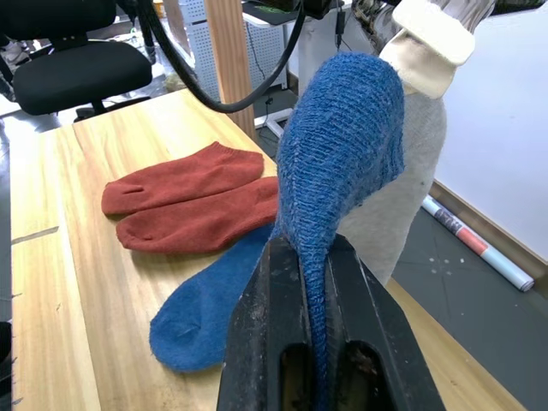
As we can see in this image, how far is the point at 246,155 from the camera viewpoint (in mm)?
430

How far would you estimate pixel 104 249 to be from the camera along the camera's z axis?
34.3 cm

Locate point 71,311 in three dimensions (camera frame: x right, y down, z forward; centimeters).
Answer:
(-18.2, 9.7, 29.6)

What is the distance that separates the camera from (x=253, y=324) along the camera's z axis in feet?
0.20

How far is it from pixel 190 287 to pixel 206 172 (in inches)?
6.37

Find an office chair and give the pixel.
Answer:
(78, 69)

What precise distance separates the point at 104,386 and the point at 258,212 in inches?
7.78

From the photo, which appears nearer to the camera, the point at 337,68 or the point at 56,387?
the point at 337,68

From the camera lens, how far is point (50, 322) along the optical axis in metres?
0.29

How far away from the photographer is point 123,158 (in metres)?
0.46

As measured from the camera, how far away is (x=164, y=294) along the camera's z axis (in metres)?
0.30

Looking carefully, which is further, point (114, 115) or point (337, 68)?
point (114, 115)

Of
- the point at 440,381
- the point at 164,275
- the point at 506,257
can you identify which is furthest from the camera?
the point at 506,257

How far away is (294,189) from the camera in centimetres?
8.1

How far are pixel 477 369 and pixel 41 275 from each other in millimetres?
392

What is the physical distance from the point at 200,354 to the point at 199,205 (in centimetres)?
16.4

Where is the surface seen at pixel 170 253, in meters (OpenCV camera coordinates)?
(-0.101, 0.048, 0.321)

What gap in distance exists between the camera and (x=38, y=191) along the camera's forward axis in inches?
16.43
